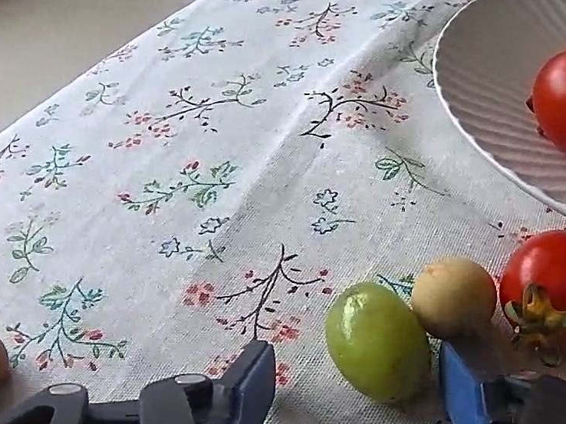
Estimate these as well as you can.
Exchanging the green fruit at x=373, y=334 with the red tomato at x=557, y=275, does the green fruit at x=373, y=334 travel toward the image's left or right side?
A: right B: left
A
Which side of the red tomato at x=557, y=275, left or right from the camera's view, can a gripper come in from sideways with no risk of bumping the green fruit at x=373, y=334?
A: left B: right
B
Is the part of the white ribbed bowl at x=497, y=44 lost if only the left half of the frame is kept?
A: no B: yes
B
